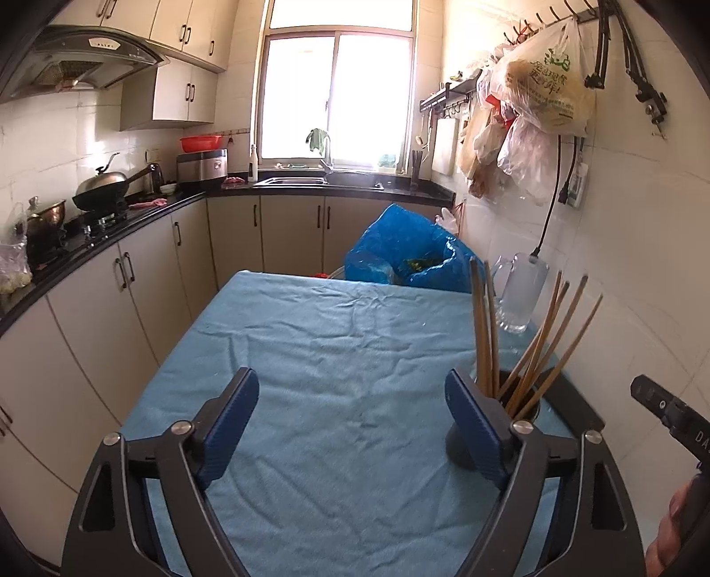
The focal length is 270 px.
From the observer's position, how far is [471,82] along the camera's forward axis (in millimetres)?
812

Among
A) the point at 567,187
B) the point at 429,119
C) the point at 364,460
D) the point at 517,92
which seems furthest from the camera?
the point at 429,119

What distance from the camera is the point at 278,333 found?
442 mm

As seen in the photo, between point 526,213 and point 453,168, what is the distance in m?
0.793

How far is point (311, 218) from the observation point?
146.2 centimetres

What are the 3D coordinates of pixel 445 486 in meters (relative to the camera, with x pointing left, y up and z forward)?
(-0.103, -0.209, 0.235)

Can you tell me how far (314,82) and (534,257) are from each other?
1.979m

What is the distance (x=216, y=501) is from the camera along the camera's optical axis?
0.193m

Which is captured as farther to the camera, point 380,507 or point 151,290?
point 151,290

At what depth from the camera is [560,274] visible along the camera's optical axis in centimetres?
22.7

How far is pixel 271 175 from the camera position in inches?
70.64

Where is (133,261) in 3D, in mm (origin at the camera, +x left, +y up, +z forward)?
(900, 146, 845)

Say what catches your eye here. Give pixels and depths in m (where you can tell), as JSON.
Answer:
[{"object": "blue bag", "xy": [408, 253], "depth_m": 0.868}, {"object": "cup", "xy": [459, 441]}]

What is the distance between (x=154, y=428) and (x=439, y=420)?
0.368 meters

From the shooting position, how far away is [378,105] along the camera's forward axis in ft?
5.382

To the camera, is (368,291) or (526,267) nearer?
(526,267)

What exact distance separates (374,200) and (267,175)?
2.978 ft

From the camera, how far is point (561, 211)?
0.543 m
